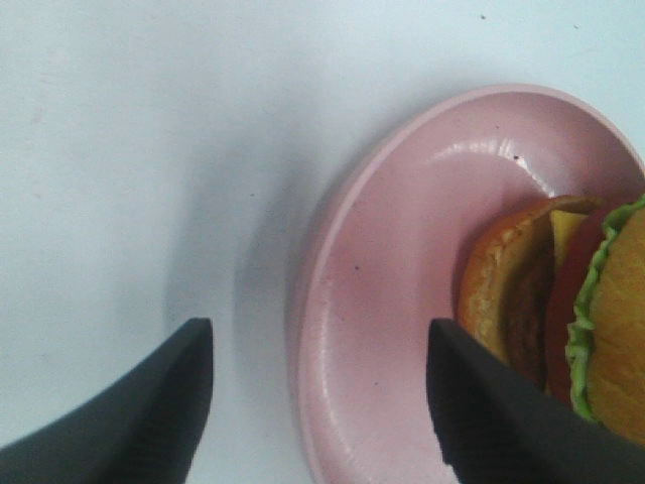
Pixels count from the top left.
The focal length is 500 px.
A straight line from the pink plate at 353,304 to the burger at 590,304 would be 0.081 metres long.
Looking through the camera, the pink plate at 353,304 is about 0.193 metres away.
The actual distance between the surface at 184,198 and the surface at 614,238 is close to 0.147 metres.
The direct distance between the surface at 541,289 and the surface at 243,455 works out to 0.126 metres.
Between the surface at 243,455 and the surface at 400,412, the nearer to the camera turns out to be the surface at 243,455.
